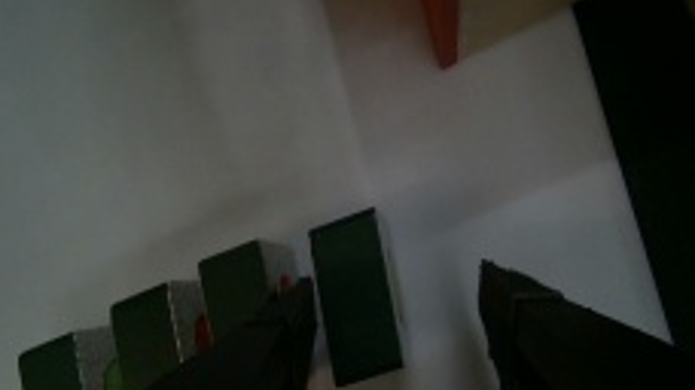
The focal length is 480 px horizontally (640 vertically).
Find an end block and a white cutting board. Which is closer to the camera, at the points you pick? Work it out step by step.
End block: at (355, 300), depth ≈ 12.9 cm
White cutting board: at (166, 123), depth ≈ 18.7 cm
Comparison: 12.9 < 18.7
Answer: end block
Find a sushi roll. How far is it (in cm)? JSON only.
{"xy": [166, 336], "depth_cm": 13.6}
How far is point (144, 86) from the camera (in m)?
0.189
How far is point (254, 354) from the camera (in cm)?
9.7
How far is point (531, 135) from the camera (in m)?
0.171
